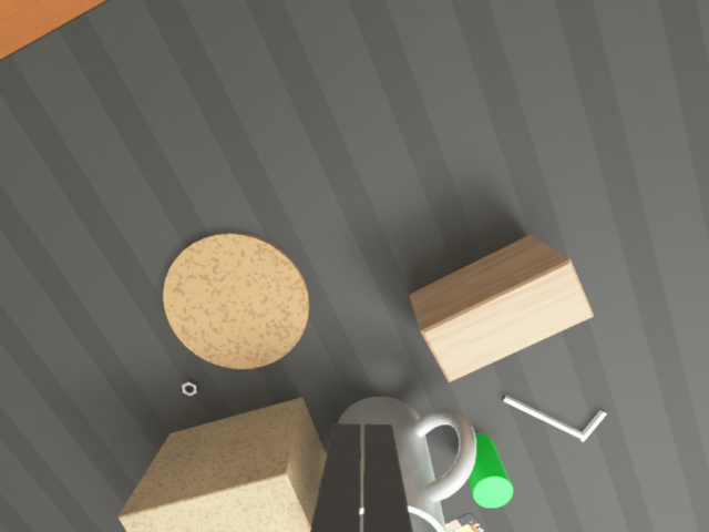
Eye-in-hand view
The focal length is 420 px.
For the block at x=499, y=306, what's the left/right correction for the gripper?
1. right by 7.1 cm 2. left by 7.1 cm
Answer: 1
You're looking through the wrist camera. How would you move to aim straight at point x=483, y=225?
1. left by 7.5 cm; up by 2.3 cm 2. left by 7.5 cm; down by 2.3 cm 3. right by 7.5 cm; down by 2.3 cm 4. right by 7.5 cm; up by 2.3 cm
Answer: 4
Before grasping the cylinder at x=489, y=476, what lateral and vertical alignment move is needed?
1. right by 8.2 cm; up by 13.4 cm 2. left by 8.2 cm; down by 13.4 cm 3. right by 8.2 cm; down by 13.4 cm 4. left by 8.2 cm; up by 13.4 cm
Answer: 3
For alignment with the hex key at x=556, y=422, what lateral step should the arm take?
1. right by 13.9 cm 2. left by 13.9 cm
Answer: 1
In this picture, point x=559, y=420 is left of the gripper or right?
1. right 2. left
Answer: 1
left or right of the jaws: the nut at x=187, y=389
1. left 2. right
Answer: 1
Looking at this frame, should the TCP go left to align with the mug at x=418, y=454?
1. Yes 2. No
Answer: 2
